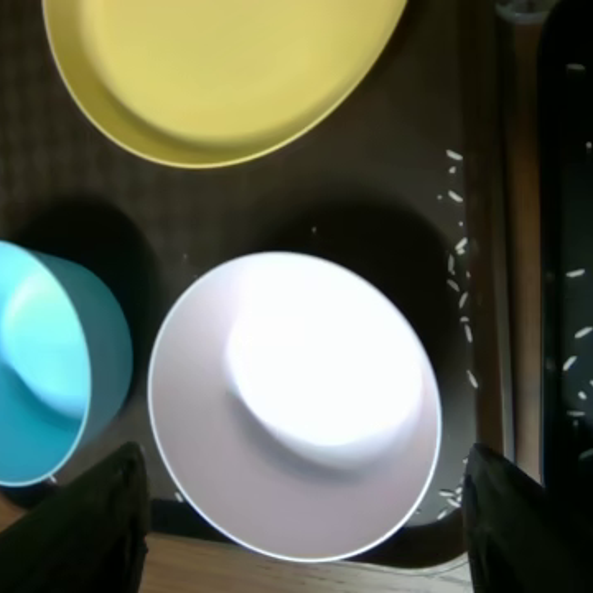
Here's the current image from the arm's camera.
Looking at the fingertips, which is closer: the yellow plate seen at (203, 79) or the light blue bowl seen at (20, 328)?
Of the yellow plate seen at (203, 79) and the light blue bowl seen at (20, 328), the fingers are closer to the yellow plate.

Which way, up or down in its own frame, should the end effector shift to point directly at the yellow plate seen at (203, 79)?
In gripper coordinates, the vertical direction toward the yellow plate seen at (203, 79) is up.

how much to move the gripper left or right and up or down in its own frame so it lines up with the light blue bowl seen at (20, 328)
Aligning the claw with the light blue bowl seen at (20, 328) in the gripper's own frame takes 16.1 cm left and 7.3 cm down.

